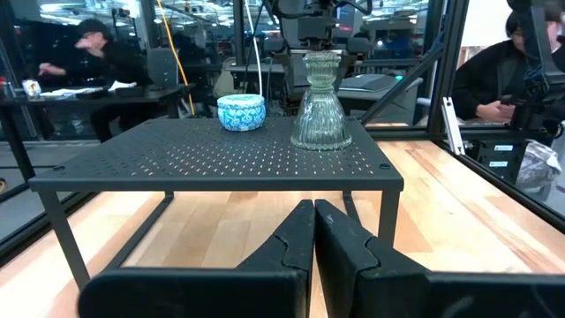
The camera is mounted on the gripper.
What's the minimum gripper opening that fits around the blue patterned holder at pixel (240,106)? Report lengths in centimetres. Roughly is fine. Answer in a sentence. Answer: Side to side, the width of the blue patterned holder at pixel (240,106) is about 6 centimetres.
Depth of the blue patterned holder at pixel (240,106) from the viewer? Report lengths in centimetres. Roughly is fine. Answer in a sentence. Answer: From the viewpoint of this photo, the blue patterned holder at pixel (240,106) is 37 centimetres away.
